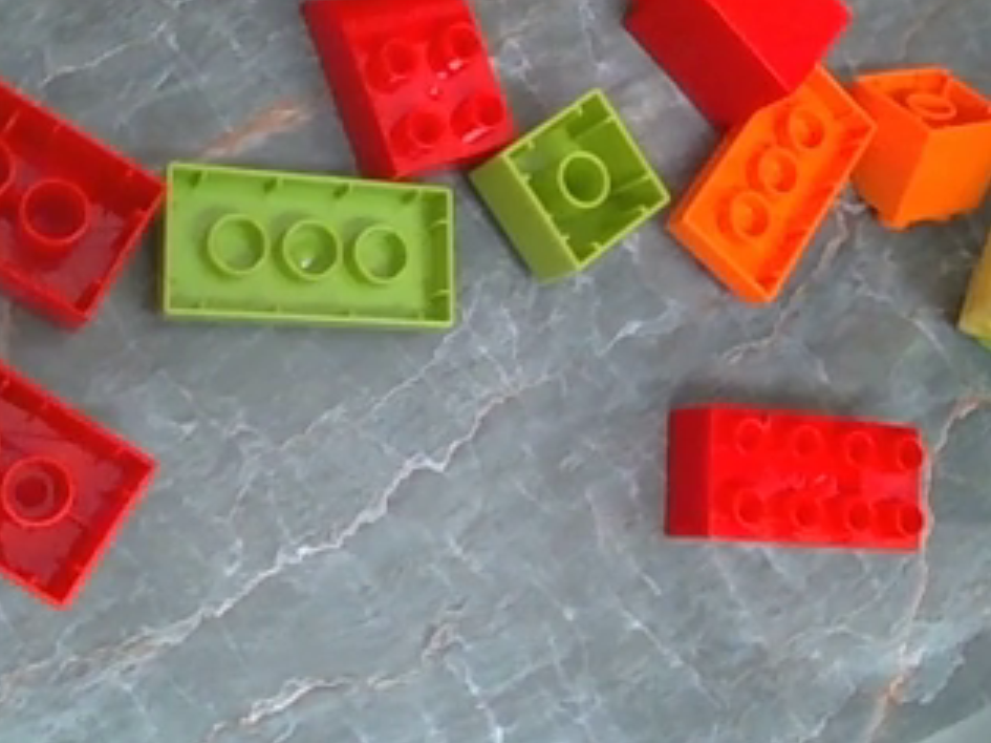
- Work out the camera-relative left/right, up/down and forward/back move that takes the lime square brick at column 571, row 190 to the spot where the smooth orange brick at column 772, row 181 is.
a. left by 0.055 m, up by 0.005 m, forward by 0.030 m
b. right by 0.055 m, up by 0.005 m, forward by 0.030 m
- b
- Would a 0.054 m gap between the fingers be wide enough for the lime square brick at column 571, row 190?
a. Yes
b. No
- a
